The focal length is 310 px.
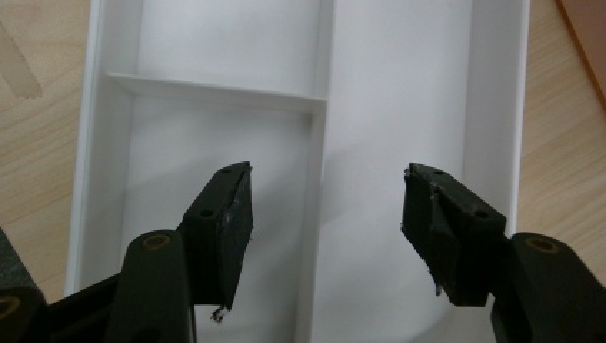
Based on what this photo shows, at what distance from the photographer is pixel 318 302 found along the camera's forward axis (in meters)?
0.14

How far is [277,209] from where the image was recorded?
142 mm

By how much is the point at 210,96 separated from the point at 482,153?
5.11 inches

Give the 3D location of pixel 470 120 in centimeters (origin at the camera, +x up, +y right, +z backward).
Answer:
(2.5, 8.3, -15.2)

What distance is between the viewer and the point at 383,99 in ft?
0.49

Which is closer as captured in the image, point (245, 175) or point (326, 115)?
point (245, 175)

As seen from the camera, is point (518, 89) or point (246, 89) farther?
point (518, 89)

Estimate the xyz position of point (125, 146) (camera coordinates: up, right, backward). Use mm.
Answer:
(10, -72, -125)

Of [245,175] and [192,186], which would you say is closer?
[245,175]

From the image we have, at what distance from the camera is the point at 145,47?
0.427ft

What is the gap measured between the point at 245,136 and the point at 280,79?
30 mm

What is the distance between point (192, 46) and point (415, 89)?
0.10 meters

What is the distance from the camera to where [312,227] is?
13.6 centimetres

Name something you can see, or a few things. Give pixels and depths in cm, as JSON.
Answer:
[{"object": "white plastic divided tray", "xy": [492, 106], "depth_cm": 15.2}]

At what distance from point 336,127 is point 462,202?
78 millimetres

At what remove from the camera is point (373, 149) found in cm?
14.8

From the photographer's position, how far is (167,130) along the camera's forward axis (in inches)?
5.16

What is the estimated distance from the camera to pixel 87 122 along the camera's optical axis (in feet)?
0.35
